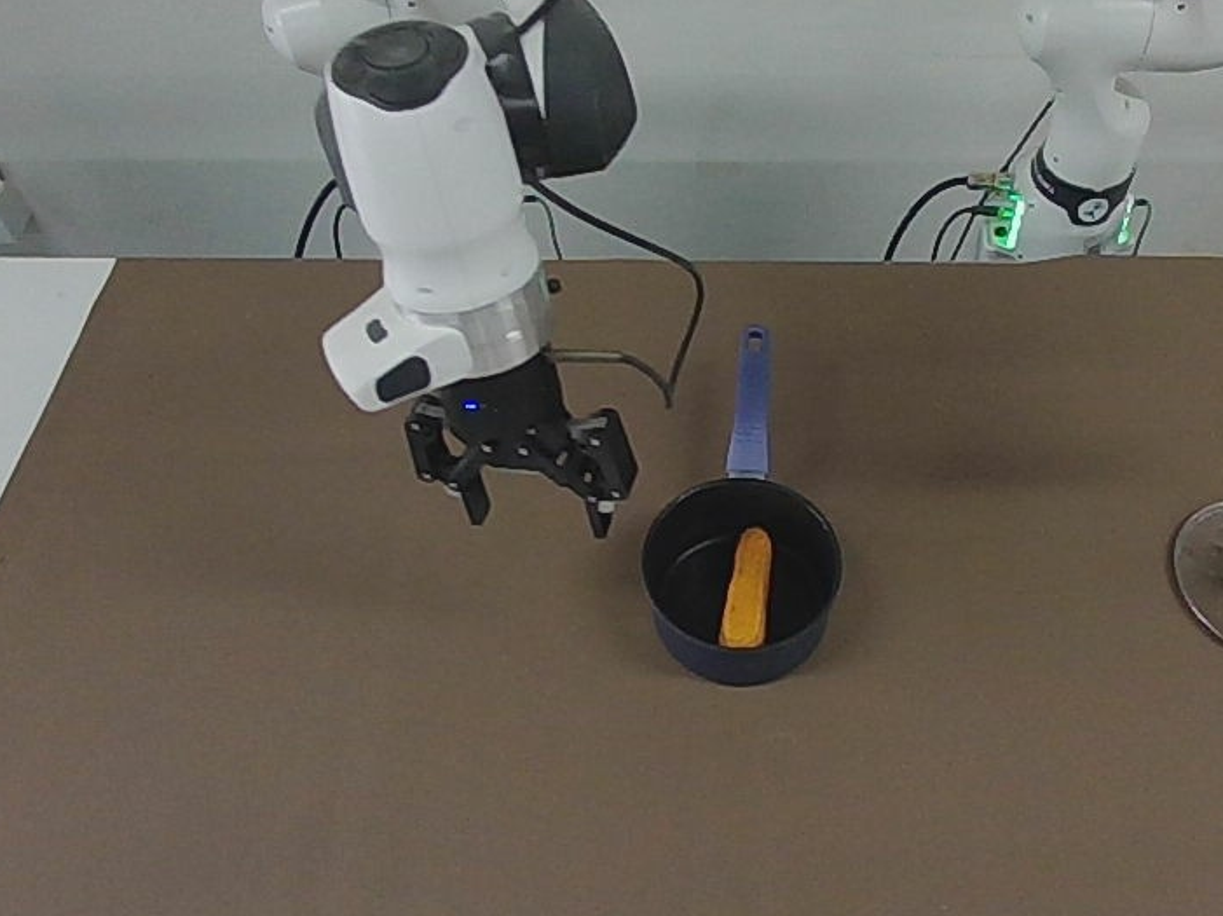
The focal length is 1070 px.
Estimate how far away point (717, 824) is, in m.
0.862
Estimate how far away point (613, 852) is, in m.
0.847
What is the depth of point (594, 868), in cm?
83.9
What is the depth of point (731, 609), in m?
0.932
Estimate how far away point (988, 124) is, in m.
1.859
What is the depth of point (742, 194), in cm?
199.1
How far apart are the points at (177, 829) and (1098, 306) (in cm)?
103.1
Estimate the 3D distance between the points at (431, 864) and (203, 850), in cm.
18.1
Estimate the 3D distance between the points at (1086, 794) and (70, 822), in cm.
81.9
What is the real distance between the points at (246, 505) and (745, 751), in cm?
53.9
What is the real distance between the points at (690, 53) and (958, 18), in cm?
43.2
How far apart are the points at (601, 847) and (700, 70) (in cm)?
131.8
